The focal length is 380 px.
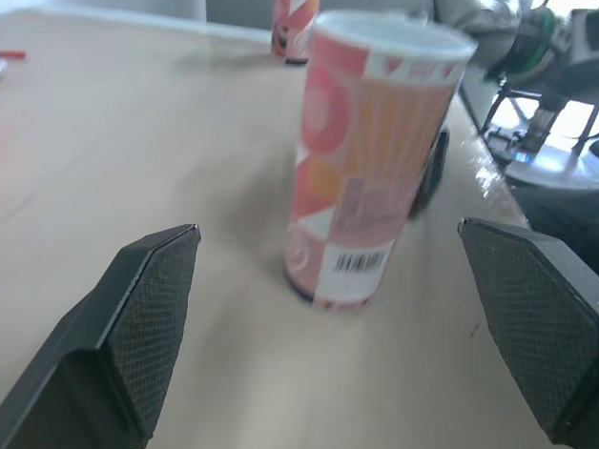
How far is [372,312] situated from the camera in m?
0.210

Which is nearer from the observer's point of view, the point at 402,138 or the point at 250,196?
the point at 402,138

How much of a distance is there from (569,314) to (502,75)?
38.8cm

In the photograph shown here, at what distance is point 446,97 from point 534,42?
280mm

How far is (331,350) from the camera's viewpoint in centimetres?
18.8

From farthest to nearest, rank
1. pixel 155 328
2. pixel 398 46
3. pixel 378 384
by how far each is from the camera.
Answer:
pixel 378 384, pixel 398 46, pixel 155 328

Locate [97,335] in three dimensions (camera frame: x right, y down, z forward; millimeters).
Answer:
(-31, 17, 57)

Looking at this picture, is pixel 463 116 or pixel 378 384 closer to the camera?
pixel 378 384

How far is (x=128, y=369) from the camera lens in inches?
2.41

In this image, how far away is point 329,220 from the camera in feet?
0.578

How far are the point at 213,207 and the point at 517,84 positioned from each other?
33.4cm

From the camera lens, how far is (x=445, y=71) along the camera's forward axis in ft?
0.447

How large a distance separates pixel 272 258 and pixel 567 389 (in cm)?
18.5

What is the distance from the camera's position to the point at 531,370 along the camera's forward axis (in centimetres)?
7.1

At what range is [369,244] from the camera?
0.595 ft

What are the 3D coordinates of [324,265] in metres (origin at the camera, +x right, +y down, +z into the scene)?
(0.013, 0.021, 0.190)

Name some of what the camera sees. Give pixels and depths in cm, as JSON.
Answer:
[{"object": "tube", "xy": [373, 157], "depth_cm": 15.4}]

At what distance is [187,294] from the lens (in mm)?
92
